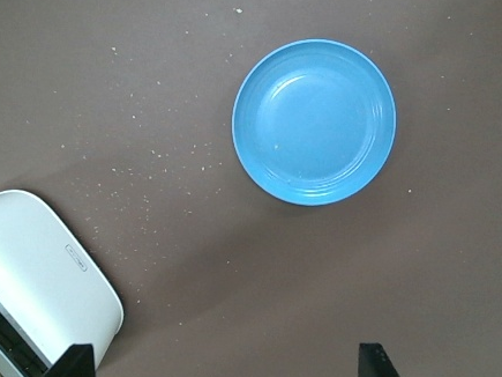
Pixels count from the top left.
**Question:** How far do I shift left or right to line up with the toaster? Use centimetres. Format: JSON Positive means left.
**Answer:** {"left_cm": 23.0}

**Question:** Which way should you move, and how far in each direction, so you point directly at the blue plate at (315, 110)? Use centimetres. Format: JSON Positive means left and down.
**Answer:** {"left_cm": -8.2, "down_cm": -11.8}

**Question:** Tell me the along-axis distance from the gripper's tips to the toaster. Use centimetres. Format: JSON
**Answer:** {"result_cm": 24.8}

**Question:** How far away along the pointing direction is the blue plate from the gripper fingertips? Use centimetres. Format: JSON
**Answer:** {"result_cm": 39.8}

